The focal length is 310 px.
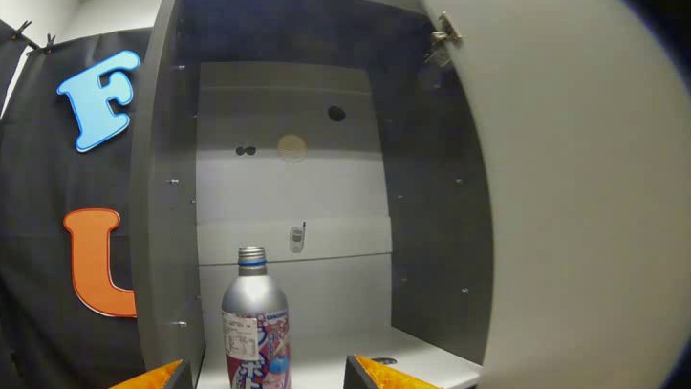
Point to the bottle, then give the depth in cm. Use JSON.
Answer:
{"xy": [256, 336], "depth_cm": 21.8}

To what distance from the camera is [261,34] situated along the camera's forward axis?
1.408 ft

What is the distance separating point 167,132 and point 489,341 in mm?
427

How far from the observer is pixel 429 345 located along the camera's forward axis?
0.406 metres

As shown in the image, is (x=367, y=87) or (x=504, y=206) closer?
(x=504, y=206)

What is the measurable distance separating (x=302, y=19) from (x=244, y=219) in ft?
1.222

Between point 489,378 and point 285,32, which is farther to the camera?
point 285,32

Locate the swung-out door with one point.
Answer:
(583,197)

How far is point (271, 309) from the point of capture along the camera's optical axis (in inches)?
9.08

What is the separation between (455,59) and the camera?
1.155ft

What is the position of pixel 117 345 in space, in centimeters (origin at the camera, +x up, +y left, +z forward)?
(-38.1, 49.5, 46.0)

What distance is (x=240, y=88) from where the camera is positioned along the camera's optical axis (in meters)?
0.521

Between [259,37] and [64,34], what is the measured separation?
0.834m

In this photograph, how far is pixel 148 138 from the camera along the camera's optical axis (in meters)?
0.186

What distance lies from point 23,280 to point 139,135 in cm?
69.1

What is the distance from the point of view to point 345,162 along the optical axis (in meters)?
0.559

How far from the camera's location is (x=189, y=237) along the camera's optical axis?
0.354 m

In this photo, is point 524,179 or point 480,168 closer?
point 524,179

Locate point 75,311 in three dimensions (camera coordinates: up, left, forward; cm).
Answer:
(-29.0, 59.6, 43.9)

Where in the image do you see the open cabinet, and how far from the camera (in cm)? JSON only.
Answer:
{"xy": [163, 197], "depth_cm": 22.5}
